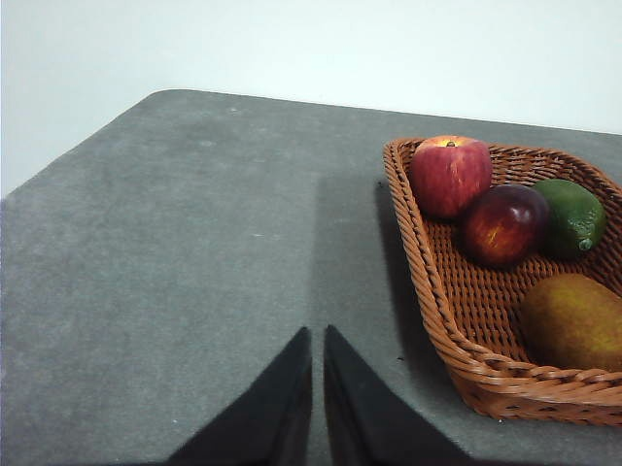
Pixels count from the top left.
What would you say the width of the dark purple-red fruit at x=502, y=225 is, in inches? Digits only.

3

How far does the red apple at x=450, y=175 sit from the green fruit at x=573, y=217, in inches? Digits only.

4

Which of the green fruit at x=573, y=217 and the yellow-brown fruit at x=573, y=319 is at the greater distance from the camera?

green fruit

